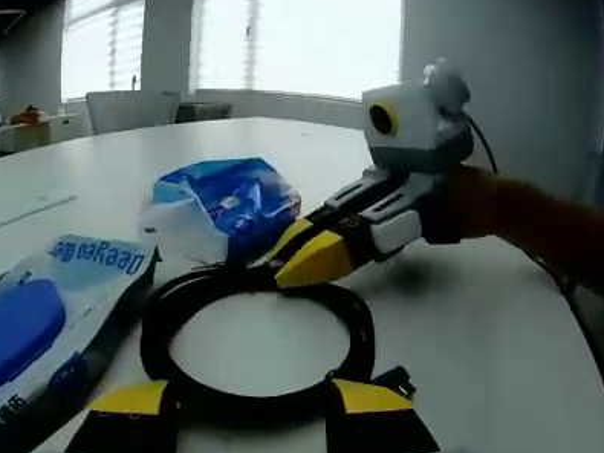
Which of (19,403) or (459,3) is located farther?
(459,3)

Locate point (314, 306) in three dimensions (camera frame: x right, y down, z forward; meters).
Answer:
(0.008, 0.051, 0.205)

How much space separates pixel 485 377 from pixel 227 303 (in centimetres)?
16.8

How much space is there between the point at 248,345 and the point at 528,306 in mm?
238

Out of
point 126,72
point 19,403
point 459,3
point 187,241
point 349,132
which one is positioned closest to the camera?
point 19,403

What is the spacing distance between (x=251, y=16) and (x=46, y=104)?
3515mm

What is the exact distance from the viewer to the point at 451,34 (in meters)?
1.689

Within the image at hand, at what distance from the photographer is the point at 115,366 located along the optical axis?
0.132 m

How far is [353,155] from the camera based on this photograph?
2.628 ft

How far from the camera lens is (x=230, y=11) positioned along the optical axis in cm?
222.5

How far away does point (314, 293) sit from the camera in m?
0.211

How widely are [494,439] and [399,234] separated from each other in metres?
0.138

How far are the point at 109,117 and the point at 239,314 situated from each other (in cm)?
143.6

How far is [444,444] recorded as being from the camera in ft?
0.374

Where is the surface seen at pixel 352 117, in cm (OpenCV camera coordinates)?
(36.5, -75.7, 215.8)

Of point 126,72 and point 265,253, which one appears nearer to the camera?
point 265,253

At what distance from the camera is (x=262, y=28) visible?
219.2 cm

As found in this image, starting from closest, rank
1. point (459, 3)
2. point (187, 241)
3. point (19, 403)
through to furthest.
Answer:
1. point (19, 403)
2. point (187, 241)
3. point (459, 3)

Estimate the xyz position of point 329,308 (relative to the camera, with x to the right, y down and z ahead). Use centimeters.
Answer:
(1.8, 5.2, 20.2)

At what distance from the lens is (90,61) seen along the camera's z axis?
9.713 feet

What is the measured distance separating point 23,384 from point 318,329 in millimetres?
160

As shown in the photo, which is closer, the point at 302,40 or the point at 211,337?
the point at 211,337

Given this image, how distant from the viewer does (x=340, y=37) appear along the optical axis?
2021 mm
